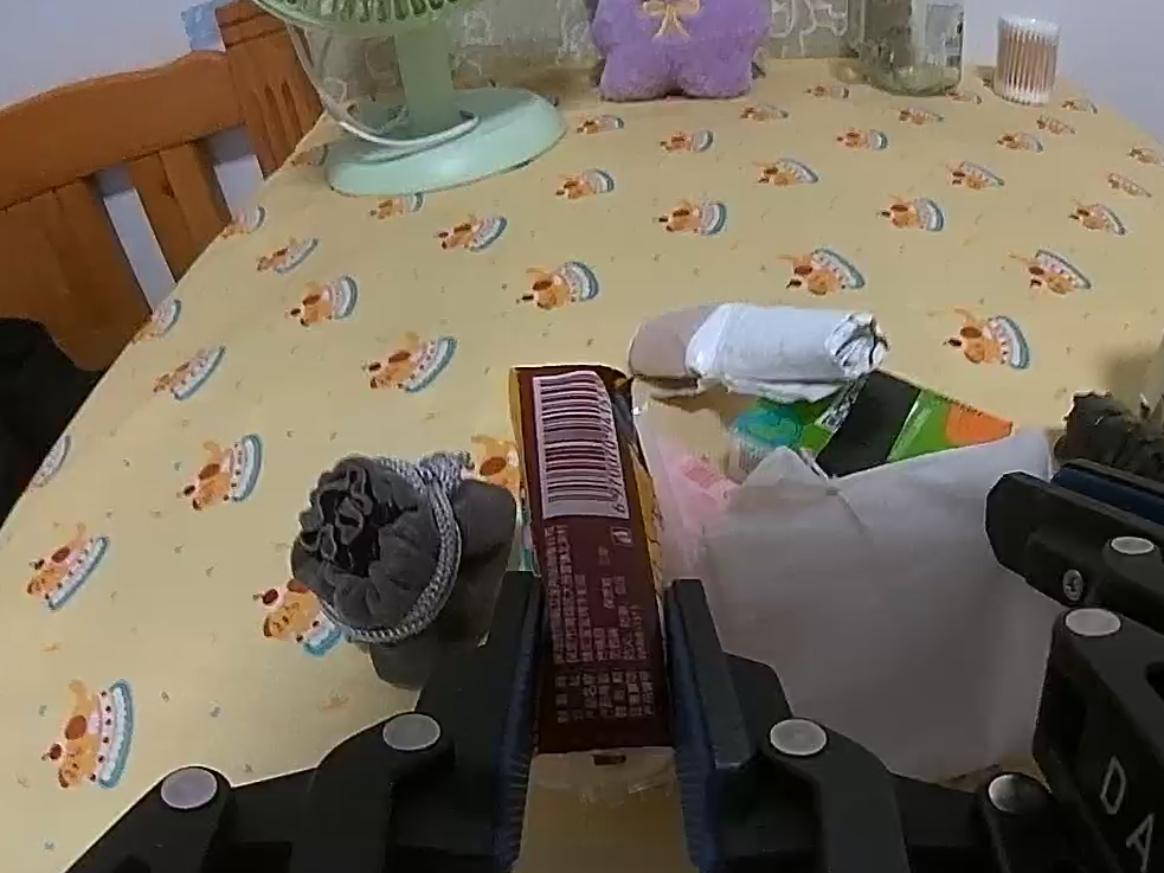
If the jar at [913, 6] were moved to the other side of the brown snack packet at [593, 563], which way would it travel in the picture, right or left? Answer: left
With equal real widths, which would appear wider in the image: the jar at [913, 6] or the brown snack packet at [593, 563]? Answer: the brown snack packet
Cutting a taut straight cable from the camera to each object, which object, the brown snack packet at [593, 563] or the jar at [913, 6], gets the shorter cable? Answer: the brown snack packet
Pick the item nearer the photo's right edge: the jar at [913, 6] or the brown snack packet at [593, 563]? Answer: the jar
